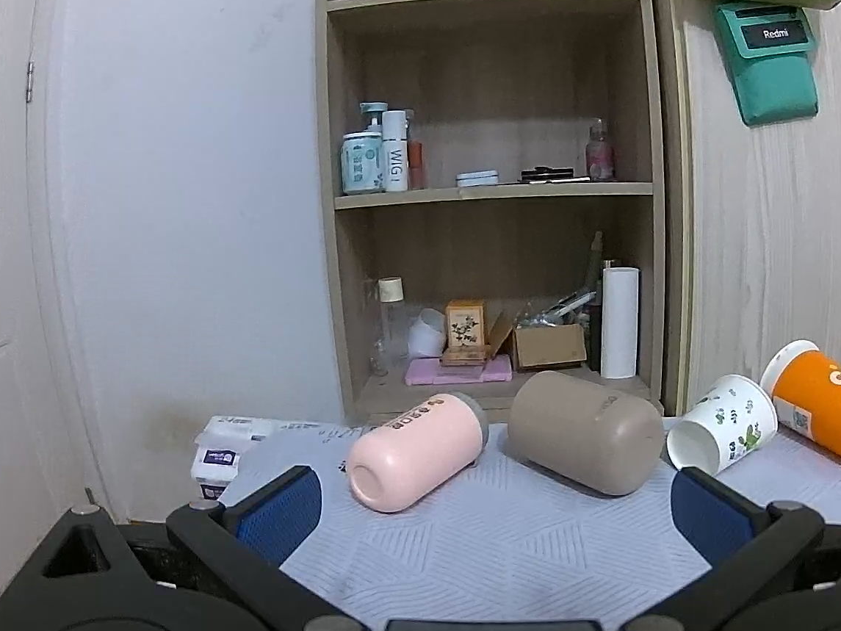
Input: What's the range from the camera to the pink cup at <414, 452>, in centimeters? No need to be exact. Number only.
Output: 38
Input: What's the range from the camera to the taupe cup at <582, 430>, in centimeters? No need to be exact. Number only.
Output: 38
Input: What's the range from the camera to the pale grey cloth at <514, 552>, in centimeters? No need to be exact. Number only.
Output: 34
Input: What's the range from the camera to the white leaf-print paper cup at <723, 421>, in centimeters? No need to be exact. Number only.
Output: 39
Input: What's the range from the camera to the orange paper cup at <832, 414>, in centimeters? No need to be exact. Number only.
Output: 40
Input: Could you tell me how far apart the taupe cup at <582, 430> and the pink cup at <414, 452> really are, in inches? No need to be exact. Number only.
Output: 5
